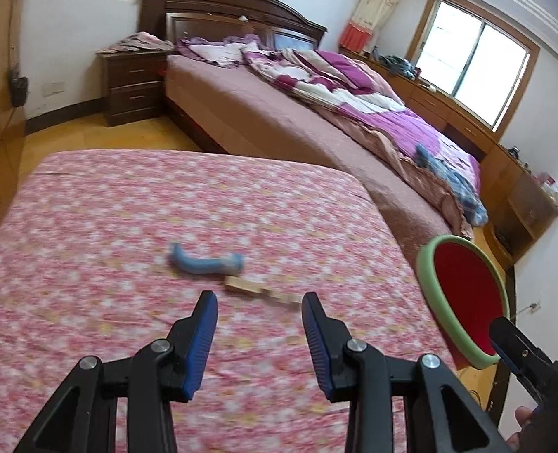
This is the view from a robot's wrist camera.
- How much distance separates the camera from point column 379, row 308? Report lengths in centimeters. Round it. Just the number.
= 27
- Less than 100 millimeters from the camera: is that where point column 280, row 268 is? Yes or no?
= no
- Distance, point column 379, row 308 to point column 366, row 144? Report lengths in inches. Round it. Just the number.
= 30
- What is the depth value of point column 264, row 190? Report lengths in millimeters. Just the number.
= 356
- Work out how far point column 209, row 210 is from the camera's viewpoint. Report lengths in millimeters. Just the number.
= 300
